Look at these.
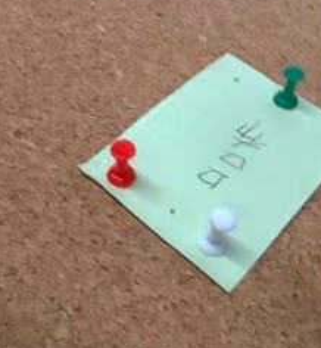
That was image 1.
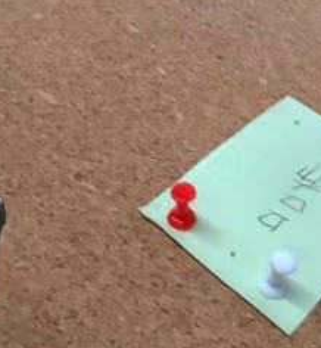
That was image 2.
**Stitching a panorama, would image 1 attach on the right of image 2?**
Yes.

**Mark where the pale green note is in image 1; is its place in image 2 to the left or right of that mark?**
Right.

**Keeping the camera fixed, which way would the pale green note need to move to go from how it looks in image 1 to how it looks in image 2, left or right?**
Right.

